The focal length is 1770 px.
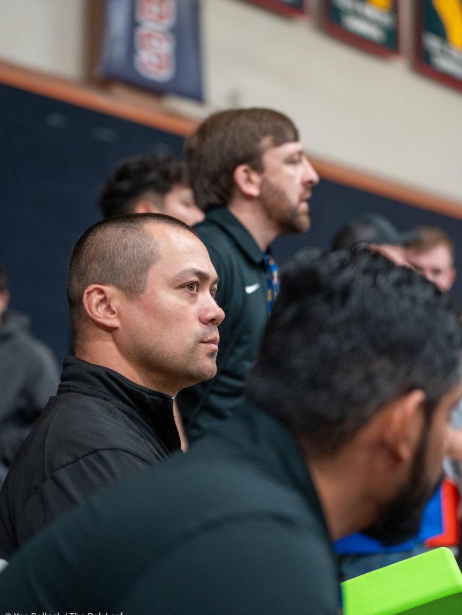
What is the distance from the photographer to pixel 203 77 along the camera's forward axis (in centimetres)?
960

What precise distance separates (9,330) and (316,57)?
5.19m

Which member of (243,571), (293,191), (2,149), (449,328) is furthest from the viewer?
(2,149)

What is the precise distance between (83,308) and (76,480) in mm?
909

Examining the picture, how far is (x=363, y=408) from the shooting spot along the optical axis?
67.4 inches

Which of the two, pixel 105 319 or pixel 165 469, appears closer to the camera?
pixel 165 469

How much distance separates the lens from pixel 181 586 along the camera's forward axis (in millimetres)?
1515

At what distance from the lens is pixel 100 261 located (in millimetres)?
3356

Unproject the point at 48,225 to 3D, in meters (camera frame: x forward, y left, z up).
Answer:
(8.08, 0.83, 0.37)

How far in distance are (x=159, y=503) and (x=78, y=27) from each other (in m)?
7.35

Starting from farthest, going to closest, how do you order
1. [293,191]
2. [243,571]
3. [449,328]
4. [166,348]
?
[293,191], [166,348], [449,328], [243,571]

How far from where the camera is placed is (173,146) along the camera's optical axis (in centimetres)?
913

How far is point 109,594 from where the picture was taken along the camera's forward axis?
5.20ft

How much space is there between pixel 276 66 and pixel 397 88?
1556mm

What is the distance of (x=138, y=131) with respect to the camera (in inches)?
351

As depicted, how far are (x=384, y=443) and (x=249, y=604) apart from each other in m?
0.29

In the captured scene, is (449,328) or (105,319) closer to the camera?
(449,328)

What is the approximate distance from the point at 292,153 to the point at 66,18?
415cm

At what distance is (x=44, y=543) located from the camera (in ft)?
5.51

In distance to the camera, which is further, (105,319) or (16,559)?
(105,319)

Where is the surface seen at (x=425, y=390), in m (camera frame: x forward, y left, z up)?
(1.74, -0.19, -0.08)

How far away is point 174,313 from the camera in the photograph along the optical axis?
10.8 ft

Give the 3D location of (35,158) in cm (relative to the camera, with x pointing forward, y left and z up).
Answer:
(803, 89, 68)
